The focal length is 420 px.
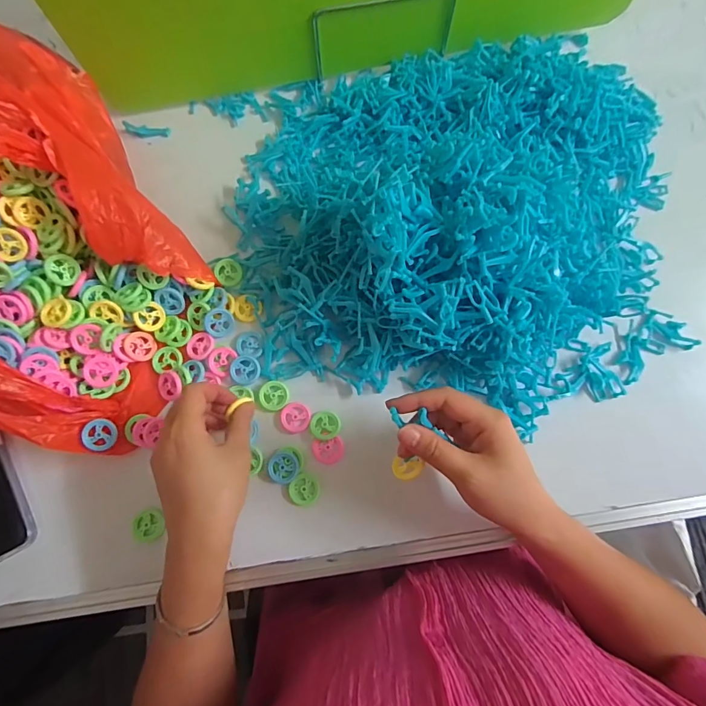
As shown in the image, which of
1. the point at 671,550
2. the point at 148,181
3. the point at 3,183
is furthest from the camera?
the point at 671,550

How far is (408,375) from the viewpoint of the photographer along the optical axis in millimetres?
420

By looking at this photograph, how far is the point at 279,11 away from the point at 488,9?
0.257 metres

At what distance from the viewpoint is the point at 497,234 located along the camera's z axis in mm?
364

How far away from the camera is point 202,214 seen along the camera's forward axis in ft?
1.539

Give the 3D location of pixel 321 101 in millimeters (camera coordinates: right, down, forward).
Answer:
(-37, -292, 507)

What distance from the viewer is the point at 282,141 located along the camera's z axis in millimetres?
489

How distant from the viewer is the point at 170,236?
16.03 inches

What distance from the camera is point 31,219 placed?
1.299 feet

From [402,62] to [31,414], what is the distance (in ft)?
1.728

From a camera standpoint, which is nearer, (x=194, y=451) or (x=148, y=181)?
(x=194, y=451)

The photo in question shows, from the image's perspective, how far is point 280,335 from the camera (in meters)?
0.435

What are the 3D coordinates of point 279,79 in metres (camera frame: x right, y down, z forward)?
(-0.096, -0.352, 0.563)

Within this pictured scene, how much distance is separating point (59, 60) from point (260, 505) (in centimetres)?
48.2

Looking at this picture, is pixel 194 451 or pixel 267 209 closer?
pixel 194 451

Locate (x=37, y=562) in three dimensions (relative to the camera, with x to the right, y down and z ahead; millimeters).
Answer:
(-293, 195, 379)

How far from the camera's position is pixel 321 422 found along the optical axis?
405mm

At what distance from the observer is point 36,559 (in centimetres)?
37.9

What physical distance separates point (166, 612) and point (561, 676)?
276 millimetres

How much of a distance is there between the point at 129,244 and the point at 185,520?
251 mm

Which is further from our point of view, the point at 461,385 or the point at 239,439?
the point at 461,385

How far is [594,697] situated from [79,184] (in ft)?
1.720

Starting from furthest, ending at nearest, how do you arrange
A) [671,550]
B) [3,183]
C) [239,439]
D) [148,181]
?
[671,550] → [148,181] → [3,183] → [239,439]
